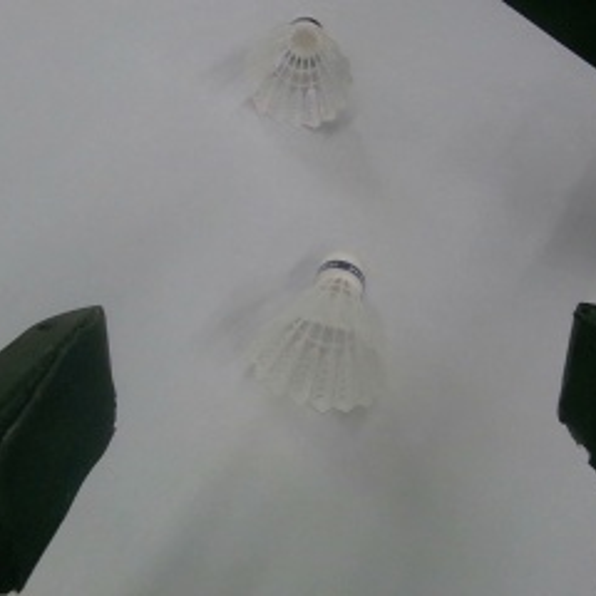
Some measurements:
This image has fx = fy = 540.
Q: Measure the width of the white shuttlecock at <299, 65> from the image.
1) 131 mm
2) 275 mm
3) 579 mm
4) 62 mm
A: 4) 62 mm
